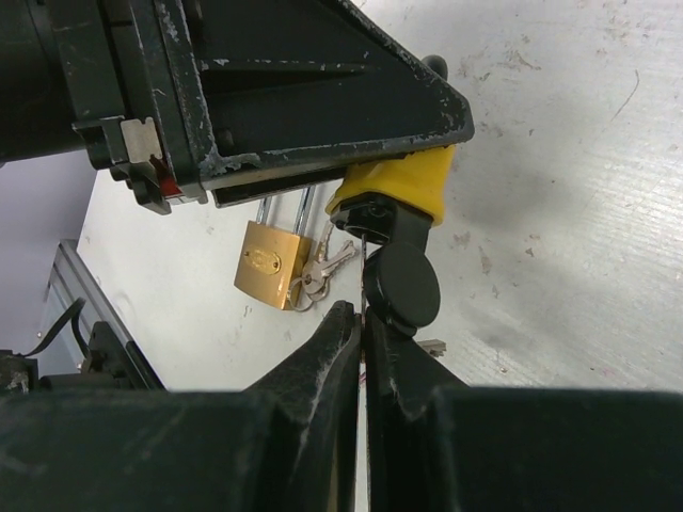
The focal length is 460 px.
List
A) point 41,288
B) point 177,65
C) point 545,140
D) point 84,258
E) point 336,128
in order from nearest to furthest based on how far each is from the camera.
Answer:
point 177,65
point 336,128
point 545,140
point 84,258
point 41,288

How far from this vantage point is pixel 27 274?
0.617 metres

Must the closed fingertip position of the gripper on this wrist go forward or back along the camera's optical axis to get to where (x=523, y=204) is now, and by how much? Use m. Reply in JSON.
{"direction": "forward", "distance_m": 0.042}

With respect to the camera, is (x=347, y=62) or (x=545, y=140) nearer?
(x=347, y=62)

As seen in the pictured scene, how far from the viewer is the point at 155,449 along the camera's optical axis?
3.2 centimetres

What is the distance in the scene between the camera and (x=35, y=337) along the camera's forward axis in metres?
0.655

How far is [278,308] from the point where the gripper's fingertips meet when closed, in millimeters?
159

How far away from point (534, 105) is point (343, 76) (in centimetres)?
10.9

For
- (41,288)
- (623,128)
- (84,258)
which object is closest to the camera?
(623,128)

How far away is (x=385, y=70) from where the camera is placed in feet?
0.418

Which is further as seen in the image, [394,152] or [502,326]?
[502,326]

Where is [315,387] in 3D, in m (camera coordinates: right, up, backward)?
(-0.004, -0.023, -0.081)

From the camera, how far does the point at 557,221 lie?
0.591 feet

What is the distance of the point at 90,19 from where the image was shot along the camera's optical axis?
0.333ft

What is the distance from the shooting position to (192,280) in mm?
381

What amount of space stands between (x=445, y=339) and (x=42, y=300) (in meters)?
0.621

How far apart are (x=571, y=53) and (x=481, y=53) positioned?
0.142ft

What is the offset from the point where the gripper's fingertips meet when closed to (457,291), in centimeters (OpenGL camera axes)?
(4.6, 0.2, -6.0)

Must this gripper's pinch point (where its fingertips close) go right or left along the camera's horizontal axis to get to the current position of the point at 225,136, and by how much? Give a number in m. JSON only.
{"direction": "left", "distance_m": 0.035}

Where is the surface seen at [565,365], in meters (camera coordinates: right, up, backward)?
(0.086, -0.042, -0.172)

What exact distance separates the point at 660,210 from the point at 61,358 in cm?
61.3

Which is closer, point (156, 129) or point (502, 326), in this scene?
point (156, 129)

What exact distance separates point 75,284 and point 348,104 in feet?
1.791

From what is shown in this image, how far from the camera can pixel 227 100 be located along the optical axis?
114 mm

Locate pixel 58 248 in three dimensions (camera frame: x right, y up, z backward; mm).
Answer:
(-368, 10, -624)

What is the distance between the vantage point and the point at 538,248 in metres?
0.185
